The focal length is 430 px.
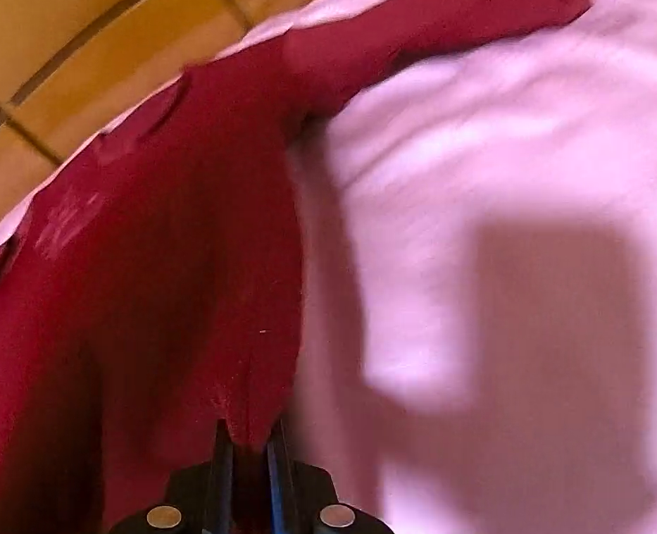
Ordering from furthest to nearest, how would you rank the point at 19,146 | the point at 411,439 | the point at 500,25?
the point at 19,146 > the point at 500,25 > the point at 411,439

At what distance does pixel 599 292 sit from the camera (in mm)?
152

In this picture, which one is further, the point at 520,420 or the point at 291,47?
the point at 291,47

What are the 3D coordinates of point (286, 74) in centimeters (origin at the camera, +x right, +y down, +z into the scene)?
(-2.8, -15.8, 33.2)

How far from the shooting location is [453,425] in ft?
0.53

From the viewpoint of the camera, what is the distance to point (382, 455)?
16.4 centimetres

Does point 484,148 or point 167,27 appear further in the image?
point 167,27

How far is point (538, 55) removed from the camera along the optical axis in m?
0.24

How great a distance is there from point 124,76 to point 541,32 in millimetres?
536

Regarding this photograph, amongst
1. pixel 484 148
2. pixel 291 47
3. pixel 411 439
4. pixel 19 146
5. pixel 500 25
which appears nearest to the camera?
pixel 411 439

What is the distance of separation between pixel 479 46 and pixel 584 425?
247mm

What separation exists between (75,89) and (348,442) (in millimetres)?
622

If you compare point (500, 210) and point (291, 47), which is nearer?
point (500, 210)

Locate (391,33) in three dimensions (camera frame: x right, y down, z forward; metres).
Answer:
(0.053, -0.174, 0.290)

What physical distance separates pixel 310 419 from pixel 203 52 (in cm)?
54.3

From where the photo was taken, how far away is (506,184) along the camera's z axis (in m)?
0.19

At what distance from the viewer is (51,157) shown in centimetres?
60.2

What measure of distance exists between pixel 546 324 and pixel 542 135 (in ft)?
0.34

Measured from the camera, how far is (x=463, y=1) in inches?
10.95

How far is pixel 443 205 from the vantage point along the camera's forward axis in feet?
0.67

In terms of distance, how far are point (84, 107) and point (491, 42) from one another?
1.853 feet

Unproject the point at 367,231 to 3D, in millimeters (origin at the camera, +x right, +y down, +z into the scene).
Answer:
(20, -18, 223)

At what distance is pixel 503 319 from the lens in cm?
17.0
